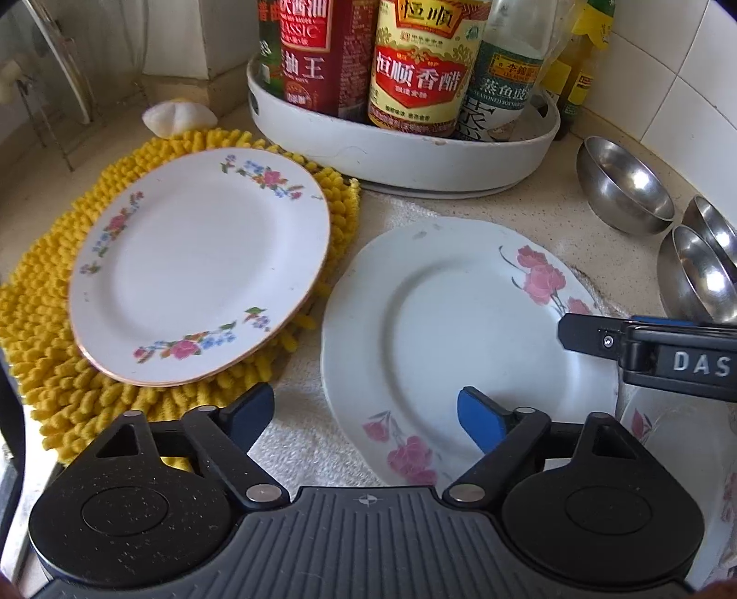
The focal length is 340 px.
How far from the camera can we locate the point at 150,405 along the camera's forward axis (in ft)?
0.48

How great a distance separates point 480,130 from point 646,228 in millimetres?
178

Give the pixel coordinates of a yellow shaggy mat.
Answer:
(40, 322)

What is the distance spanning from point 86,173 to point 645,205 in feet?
1.86

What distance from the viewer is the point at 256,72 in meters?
0.24

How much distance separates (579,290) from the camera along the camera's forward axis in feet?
0.66

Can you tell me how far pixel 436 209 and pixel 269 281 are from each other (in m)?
0.14

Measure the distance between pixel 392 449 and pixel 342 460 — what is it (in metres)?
0.02

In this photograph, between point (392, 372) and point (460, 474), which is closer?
point (460, 474)

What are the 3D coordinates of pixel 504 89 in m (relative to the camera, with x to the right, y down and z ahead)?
(0.096, -0.152, 0.191)

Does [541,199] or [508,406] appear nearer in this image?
[508,406]

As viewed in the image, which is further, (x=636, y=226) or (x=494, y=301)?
(x=636, y=226)

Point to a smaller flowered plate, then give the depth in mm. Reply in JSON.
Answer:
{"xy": [197, 263], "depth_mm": 186}

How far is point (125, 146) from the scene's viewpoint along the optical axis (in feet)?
0.88

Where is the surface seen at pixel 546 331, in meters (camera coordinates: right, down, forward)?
(0.112, 0.015, 0.192)

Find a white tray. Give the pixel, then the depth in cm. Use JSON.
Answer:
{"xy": [413, 157], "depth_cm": 20.7}

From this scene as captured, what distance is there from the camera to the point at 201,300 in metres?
0.17

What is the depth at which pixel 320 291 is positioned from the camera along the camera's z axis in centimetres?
18.6

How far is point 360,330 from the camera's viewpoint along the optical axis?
174 mm

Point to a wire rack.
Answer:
(50, 91)

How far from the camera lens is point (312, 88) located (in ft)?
0.62
